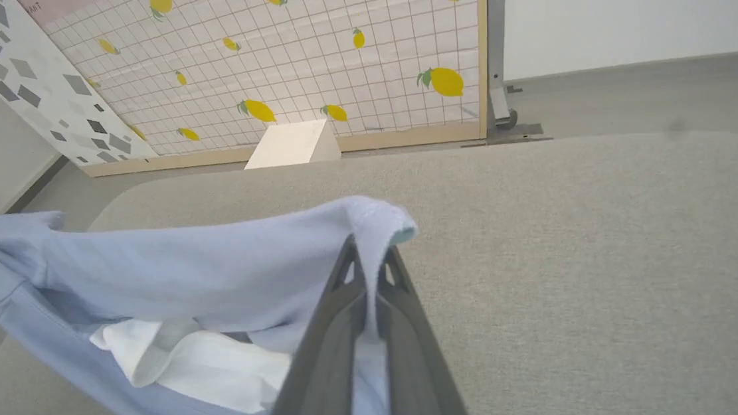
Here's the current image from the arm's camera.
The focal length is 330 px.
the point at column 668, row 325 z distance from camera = 0.255 m
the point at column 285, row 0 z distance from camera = 0.723 m
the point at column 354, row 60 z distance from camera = 0.805 m
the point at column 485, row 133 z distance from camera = 0.893 m
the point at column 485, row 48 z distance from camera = 0.730 m
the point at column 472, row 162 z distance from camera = 0.420 m
